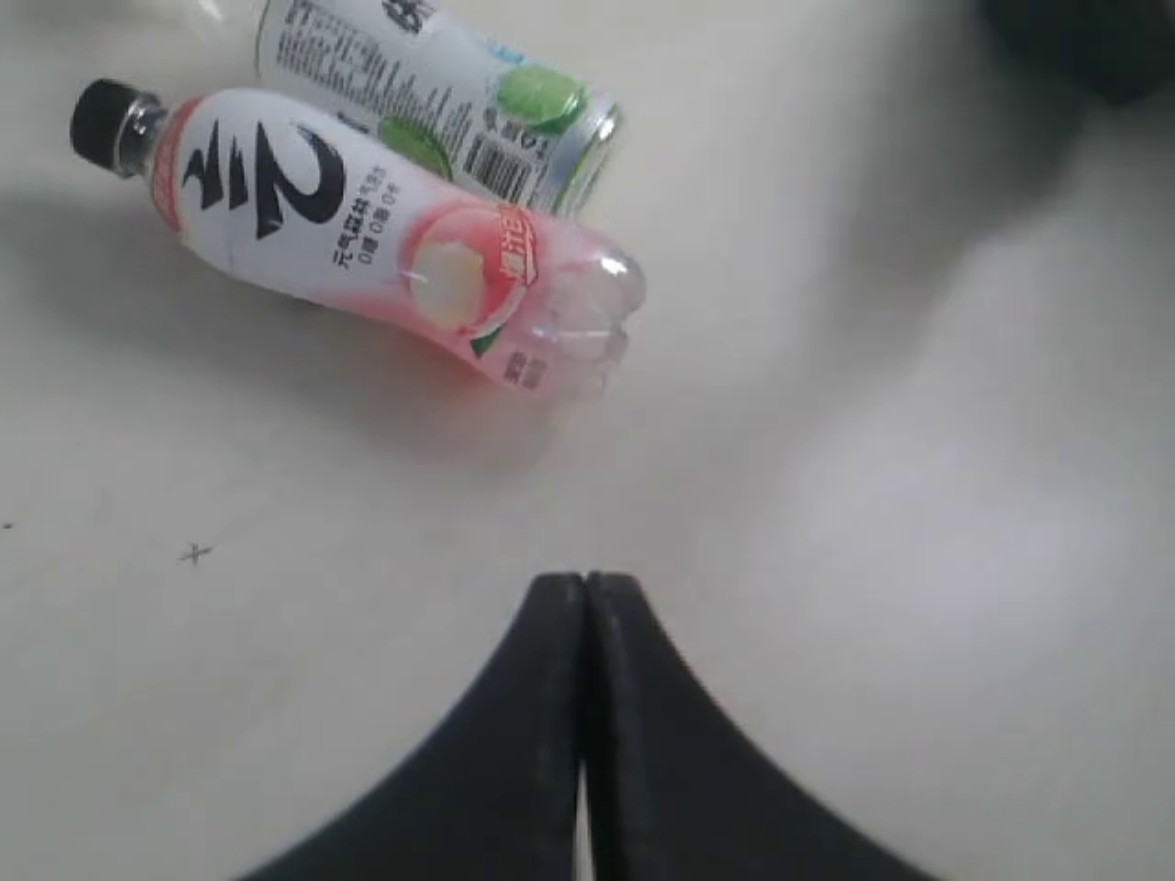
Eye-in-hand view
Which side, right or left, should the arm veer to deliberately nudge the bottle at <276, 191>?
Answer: Left.
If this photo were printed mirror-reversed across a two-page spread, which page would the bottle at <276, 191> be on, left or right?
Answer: Right.
